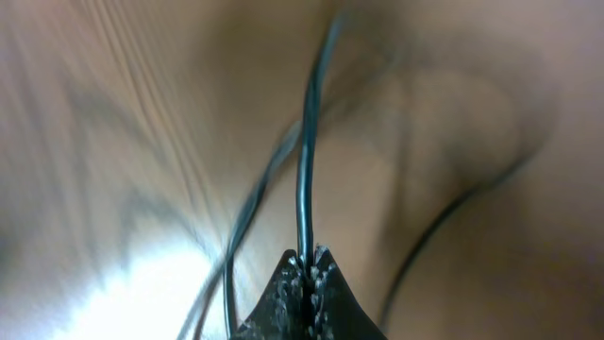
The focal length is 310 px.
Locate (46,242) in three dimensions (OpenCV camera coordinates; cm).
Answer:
(-19.3, 5.6, 23.2)

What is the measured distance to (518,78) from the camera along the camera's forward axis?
0.27 meters

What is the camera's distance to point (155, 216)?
237 mm

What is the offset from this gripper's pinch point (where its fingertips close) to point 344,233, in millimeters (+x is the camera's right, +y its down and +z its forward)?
(35, 15, 141)

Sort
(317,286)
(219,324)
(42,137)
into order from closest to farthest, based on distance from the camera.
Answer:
1. (317,286)
2. (219,324)
3. (42,137)

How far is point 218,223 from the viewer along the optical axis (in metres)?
0.24

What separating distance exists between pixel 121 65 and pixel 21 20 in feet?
0.34

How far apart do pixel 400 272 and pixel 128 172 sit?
0.23 m

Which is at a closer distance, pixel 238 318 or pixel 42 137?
pixel 238 318

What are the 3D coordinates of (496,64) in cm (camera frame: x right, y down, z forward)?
(17.5, -9.2, 26.8)

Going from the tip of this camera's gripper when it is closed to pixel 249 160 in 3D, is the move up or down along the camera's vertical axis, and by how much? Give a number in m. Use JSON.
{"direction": "up", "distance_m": 0.042}

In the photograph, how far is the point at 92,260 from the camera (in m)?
0.23

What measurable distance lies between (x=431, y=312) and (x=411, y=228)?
0.06m

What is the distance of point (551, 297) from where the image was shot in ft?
0.74

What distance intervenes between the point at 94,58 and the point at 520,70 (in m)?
0.37

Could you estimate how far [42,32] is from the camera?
0.888 feet

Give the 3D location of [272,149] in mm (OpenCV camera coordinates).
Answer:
(-22, -15, 249)

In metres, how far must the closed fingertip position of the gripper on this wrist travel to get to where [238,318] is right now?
0.15

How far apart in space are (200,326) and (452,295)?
0.19 m

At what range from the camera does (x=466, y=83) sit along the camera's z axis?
26.4 cm

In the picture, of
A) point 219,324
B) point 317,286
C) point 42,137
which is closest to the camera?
point 317,286

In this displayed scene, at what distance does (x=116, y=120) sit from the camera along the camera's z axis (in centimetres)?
25.4

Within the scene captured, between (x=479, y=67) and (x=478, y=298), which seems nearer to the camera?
(x=478, y=298)

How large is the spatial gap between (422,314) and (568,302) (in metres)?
0.11

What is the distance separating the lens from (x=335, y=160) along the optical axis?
0.814 feet

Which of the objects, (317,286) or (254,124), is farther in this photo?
(254,124)

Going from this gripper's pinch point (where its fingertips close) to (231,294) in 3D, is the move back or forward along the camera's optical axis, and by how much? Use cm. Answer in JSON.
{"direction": "forward", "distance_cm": 13.0}
